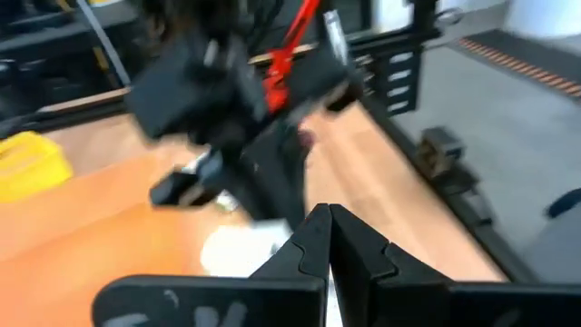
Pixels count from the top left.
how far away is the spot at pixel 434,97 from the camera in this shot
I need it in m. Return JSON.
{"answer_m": 2.142}
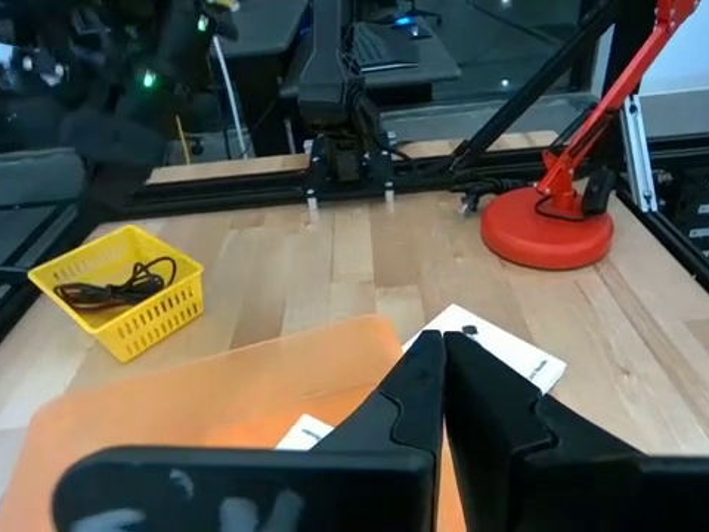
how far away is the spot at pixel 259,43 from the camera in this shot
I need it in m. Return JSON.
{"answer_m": 0.924}
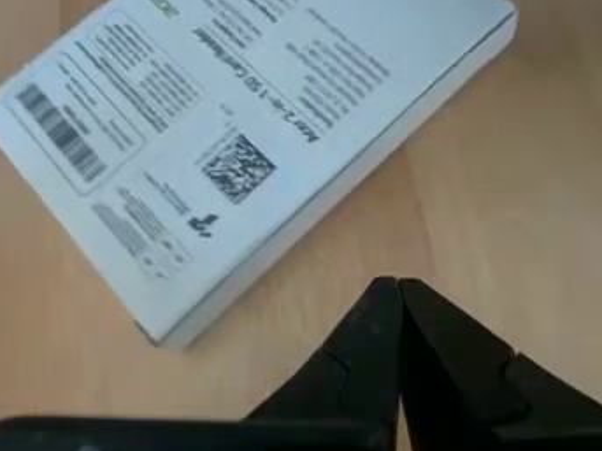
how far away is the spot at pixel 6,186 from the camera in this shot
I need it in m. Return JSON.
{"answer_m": 0.162}
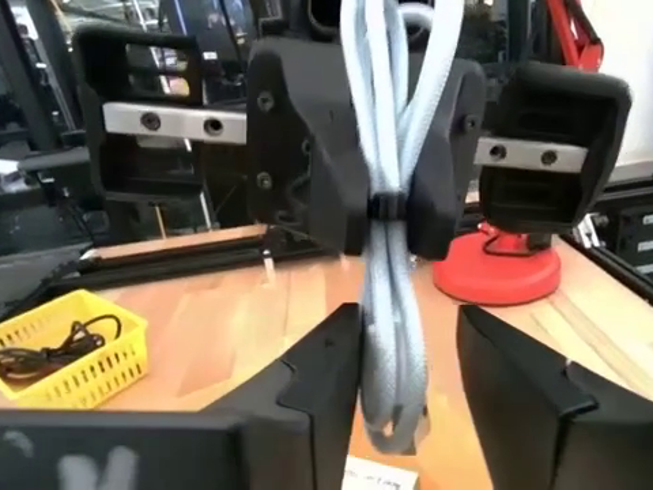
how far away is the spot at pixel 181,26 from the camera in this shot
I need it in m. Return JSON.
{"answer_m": 0.846}
